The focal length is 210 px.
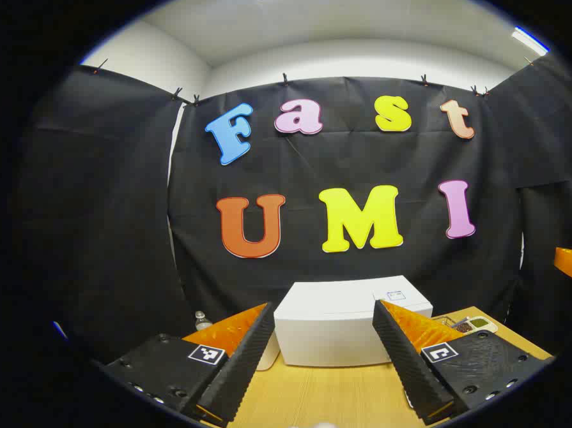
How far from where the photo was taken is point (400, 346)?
0.229 ft

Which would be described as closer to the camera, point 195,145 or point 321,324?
point 321,324

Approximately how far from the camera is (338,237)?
780mm

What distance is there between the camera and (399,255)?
0.720m

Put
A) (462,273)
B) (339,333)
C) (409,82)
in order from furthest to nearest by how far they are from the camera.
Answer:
(409,82) > (462,273) > (339,333)

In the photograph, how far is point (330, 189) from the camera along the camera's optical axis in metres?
0.795

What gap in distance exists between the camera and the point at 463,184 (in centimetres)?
64.4

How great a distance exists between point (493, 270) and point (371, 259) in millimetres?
655

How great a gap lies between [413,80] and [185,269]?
5.327ft

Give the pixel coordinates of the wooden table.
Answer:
(329, 398)

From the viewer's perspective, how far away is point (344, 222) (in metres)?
0.778

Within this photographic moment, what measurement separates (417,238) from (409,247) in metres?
0.050

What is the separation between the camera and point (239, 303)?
794mm

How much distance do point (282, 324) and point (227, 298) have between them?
476mm

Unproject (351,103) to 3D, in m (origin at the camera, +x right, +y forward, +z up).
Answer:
(0.278, 0.799, 0.604)

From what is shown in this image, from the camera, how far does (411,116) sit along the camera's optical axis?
2.436 feet

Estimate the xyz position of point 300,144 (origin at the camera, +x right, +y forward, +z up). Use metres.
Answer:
(0.050, 0.829, 0.338)

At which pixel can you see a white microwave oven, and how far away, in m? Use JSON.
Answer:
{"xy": [333, 325], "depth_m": 0.390}

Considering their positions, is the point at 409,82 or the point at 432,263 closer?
the point at 432,263
